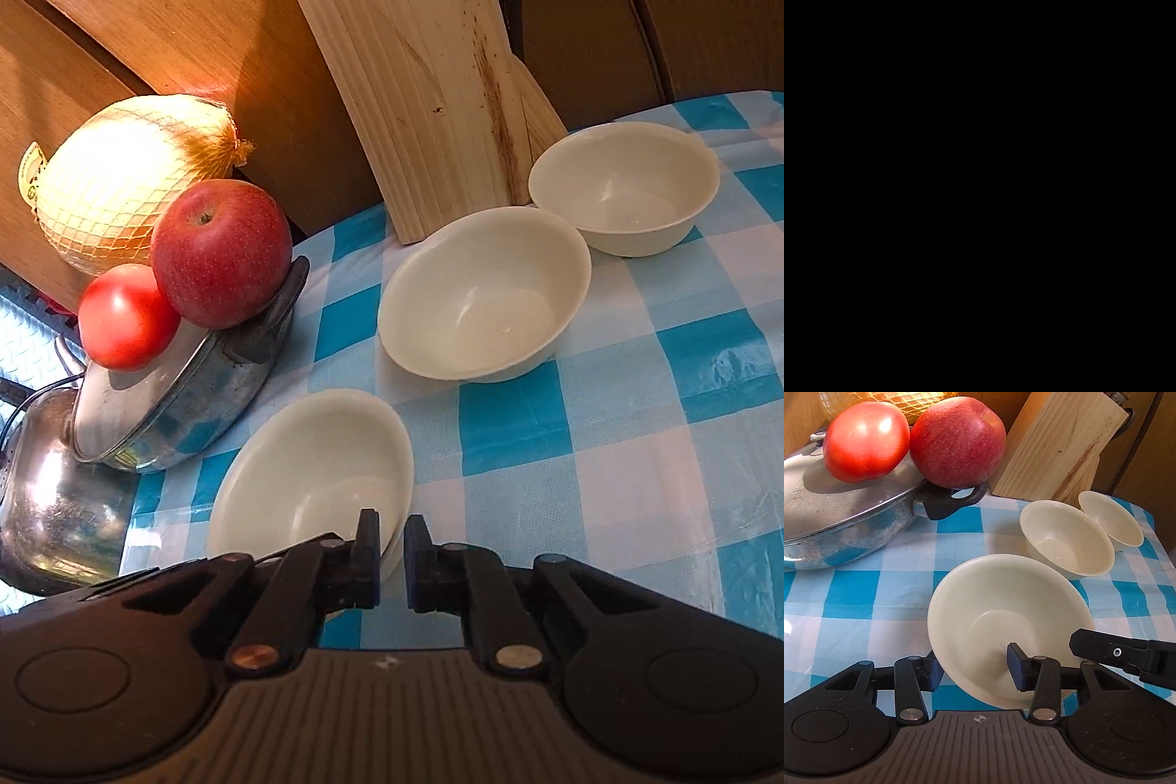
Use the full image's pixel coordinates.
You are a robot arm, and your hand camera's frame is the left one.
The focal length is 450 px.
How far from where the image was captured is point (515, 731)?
0.04 meters

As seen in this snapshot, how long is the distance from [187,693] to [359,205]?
420 millimetres

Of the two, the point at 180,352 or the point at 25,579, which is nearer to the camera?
the point at 180,352

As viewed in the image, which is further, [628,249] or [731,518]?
[628,249]

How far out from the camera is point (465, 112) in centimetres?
24.7

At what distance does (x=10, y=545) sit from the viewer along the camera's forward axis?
0.33 meters

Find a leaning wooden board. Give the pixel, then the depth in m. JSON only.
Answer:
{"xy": [442, 109], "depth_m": 0.246}

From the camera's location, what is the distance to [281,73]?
28.5 cm

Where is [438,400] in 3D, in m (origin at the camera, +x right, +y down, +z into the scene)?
(0.026, 0.005, 0.252)

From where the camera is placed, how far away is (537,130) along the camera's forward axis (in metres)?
0.25

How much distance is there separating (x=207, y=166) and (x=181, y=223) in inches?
3.85

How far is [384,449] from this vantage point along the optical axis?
0.582ft

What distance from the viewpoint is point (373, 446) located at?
0.605 feet

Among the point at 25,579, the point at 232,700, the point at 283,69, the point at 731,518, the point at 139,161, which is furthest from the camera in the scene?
the point at 25,579

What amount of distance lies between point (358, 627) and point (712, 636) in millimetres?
188

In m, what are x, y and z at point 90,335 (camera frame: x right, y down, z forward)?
(-0.184, -0.037, 0.229)

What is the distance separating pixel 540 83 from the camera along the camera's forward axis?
0.927 ft

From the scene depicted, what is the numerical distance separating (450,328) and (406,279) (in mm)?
39
